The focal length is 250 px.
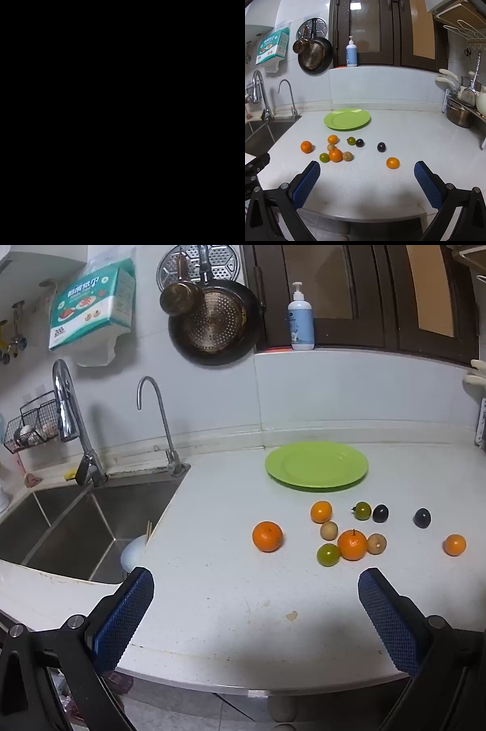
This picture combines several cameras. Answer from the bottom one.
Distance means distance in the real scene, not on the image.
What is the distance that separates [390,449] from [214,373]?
48.9 cm

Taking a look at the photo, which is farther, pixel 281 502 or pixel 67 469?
pixel 67 469

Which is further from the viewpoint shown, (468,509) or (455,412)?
(455,412)

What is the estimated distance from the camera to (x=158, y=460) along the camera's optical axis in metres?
0.684

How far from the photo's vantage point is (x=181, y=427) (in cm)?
65.9

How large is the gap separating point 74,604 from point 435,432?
36.17 inches

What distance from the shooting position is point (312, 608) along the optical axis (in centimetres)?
24.1

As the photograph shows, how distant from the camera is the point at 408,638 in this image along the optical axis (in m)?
0.055

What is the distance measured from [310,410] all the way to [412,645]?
612 mm

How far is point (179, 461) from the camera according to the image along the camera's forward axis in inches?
25.97

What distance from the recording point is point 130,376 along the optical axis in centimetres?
58.7

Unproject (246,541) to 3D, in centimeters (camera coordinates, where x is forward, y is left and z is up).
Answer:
(35.3, -0.5, -7.7)

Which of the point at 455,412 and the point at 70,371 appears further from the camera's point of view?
the point at 70,371

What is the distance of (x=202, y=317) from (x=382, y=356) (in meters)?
0.445

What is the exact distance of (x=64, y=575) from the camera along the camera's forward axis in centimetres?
49.4

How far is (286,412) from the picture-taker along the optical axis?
1.997 feet

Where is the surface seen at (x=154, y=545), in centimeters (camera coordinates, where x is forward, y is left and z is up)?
(37.2, 14.3, -8.9)

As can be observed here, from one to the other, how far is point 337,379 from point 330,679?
0.608 m

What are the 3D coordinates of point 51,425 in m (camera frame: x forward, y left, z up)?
(0.636, 0.647, 0.217)

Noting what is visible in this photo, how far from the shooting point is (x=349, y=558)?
283 mm

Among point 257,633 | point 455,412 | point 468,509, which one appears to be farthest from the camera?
point 455,412

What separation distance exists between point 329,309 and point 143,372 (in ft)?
1.742

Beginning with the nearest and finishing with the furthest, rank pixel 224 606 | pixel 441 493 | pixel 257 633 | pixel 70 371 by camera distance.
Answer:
pixel 257 633
pixel 224 606
pixel 441 493
pixel 70 371
